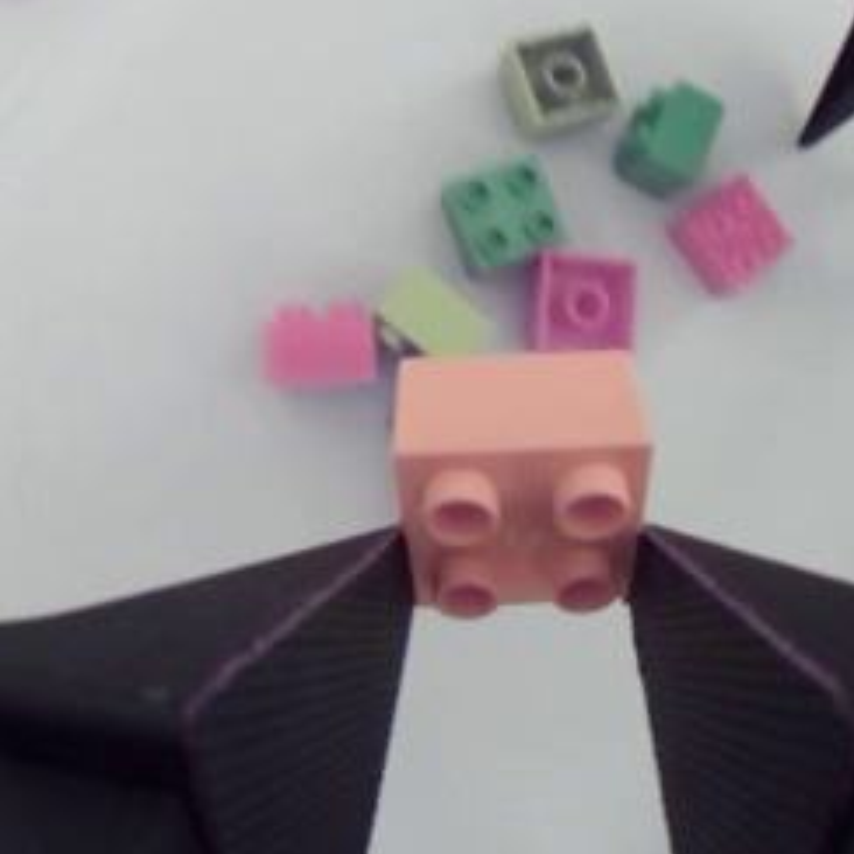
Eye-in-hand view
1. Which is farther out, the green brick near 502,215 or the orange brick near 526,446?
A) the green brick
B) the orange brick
A
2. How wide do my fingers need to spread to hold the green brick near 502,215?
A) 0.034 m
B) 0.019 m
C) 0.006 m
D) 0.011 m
A
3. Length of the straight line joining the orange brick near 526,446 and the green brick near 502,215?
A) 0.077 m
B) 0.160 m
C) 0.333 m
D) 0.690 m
B
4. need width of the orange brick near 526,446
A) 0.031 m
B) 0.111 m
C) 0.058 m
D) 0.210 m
A
